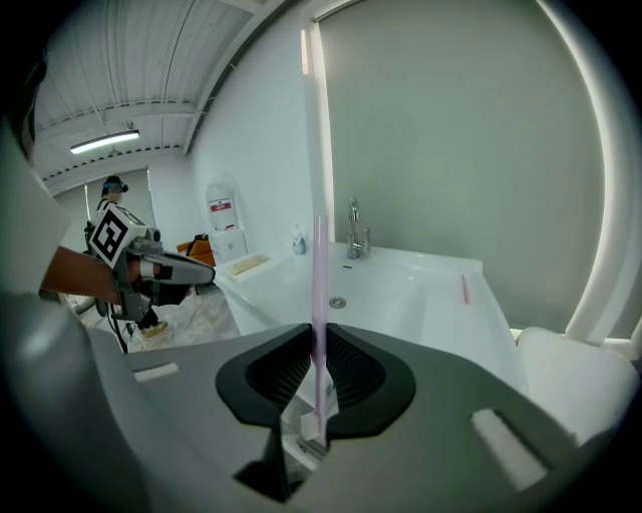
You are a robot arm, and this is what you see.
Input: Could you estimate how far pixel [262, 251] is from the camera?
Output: 79.9 centimeters
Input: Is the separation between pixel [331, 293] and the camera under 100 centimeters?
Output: yes
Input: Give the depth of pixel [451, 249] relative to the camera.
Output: 56.2 centimeters
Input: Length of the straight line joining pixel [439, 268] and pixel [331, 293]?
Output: 44.9 centimeters
